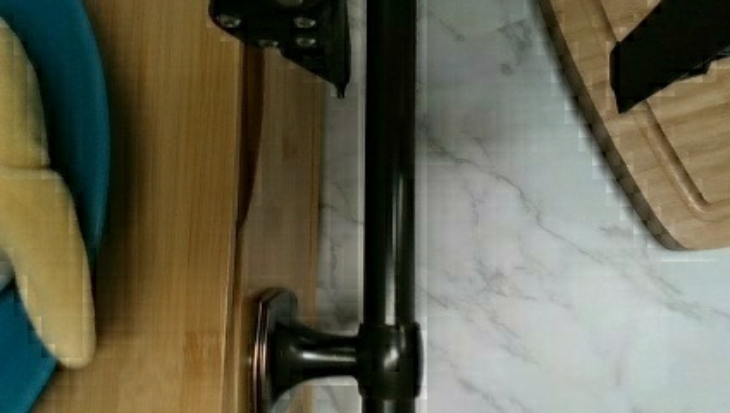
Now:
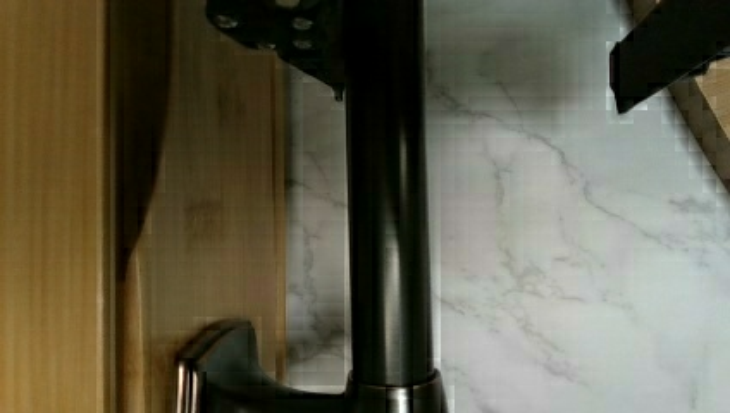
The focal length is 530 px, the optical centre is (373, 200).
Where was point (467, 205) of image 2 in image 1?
[451, 226]
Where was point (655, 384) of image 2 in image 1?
[588, 365]
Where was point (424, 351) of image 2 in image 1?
[410, 304]
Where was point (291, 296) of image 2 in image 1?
[319, 290]
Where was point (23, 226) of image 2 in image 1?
[186, 208]
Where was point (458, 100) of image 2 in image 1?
[446, 149]
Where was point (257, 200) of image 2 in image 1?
[301, 213]
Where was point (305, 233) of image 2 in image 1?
[331, 243]
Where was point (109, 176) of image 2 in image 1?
[235, 182]
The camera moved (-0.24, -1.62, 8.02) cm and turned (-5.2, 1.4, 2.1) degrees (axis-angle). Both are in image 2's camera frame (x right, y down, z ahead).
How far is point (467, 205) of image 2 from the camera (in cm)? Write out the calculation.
Same point in image 1: (451, 226)
Lens distortion: small
Without the rotation = (451, 226) rotated by (5.2, -1.4, -2.1) degrees = (438, 175)
Shift in y = 175 - 205 = -30 px
Pixels from centre = 175 - 200 = -25 px
Depth = (focal length * move down - pixels from centre * move ahead) / shift = (530 * (-1.62) - (-25) * 8.02) / (-30) = (-858.6 - (-200.5)) / (-30) = -658.1 / (-30) = 21.9 cm
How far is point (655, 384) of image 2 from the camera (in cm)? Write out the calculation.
Same point in image 1: (588, 365)
Lens distortion: small
Without the rotation = (588, 365) rotated by (5.2, -1.4, -2.1) degrees = (573, 305)
Shift in x = 573 - 655 = -82 px
Pixels from centre = 573 - 373 = 200 px
Depth = (focal length * move right - pixels from centre * move ahead) / shift = (530 * (-0.24) - 200 * 8.02) / (-82) = (-127.2 - 1604) / (-82) = -1731.2 / (-82) = 21.1 cm
